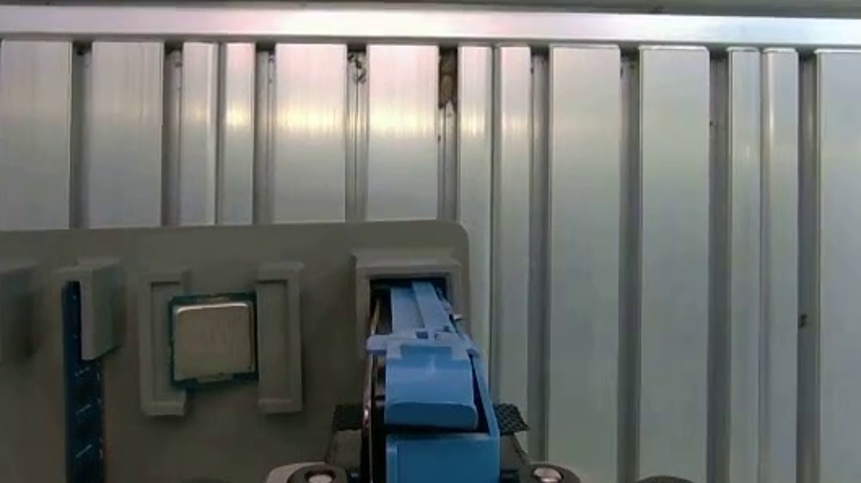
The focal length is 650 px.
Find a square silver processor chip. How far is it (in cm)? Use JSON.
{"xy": [212, 330], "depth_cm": 26.0}
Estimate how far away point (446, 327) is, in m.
0.169
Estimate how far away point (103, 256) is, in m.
0.271
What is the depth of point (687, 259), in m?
0.284
